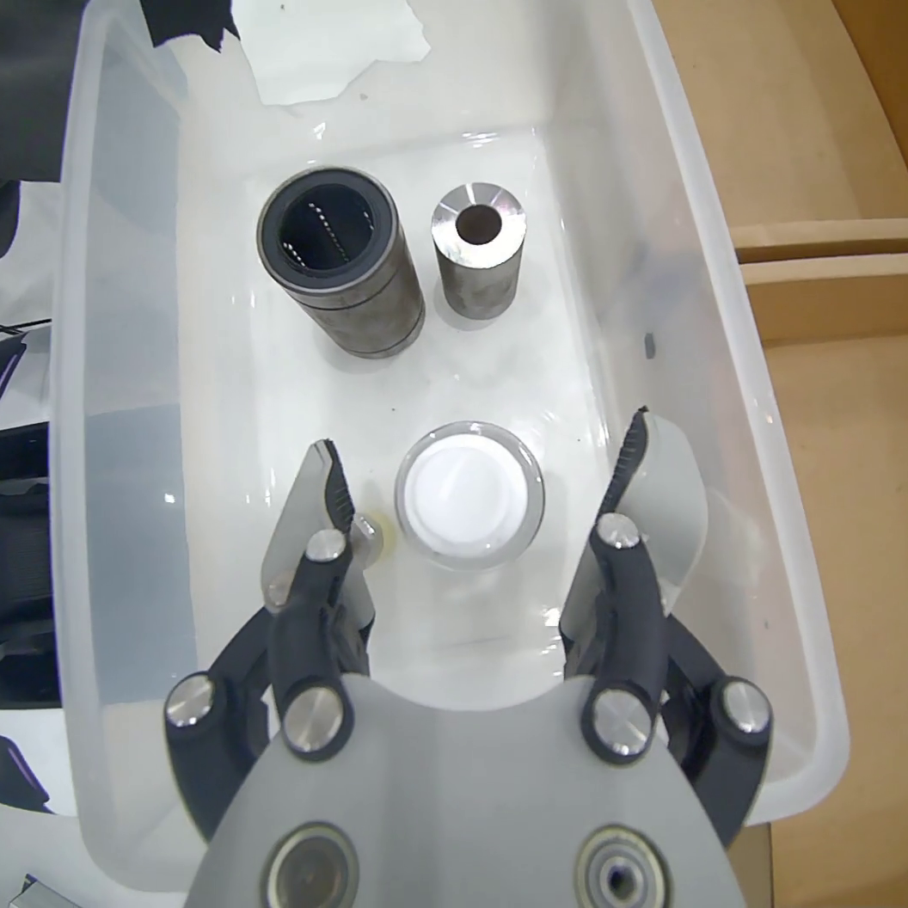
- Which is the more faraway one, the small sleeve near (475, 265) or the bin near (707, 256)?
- the small sleeve
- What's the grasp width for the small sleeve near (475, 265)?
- around 3.4 cm
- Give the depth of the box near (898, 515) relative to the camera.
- around 19.2 cm
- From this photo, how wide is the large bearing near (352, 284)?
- around 4.7 cm
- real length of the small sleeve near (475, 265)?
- around 6.0 cm
